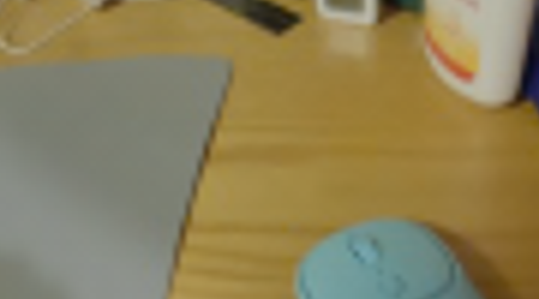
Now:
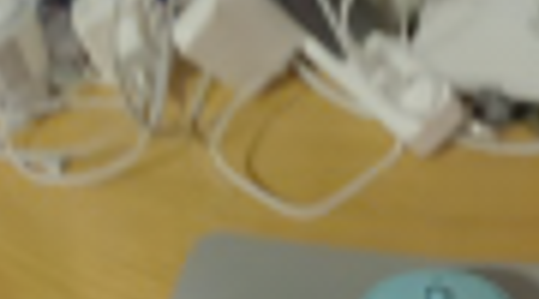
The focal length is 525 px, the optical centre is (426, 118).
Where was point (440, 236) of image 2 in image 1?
[85, 51]
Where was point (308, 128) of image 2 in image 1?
[46, 9]
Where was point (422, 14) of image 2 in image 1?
out of view
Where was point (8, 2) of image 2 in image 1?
out of view
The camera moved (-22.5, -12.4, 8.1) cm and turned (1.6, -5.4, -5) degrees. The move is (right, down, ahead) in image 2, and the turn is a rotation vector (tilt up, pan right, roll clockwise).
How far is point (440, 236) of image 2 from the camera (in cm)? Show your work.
In image 1: (85, 51)
Lens distortion: too large to triangulate
Depth by eye ≈ 27.4 cm
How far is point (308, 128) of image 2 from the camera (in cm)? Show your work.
In image 1: (46, 9)
Lens distortion: too large to triangulate
Depth by eye ≈ 33.2 cm
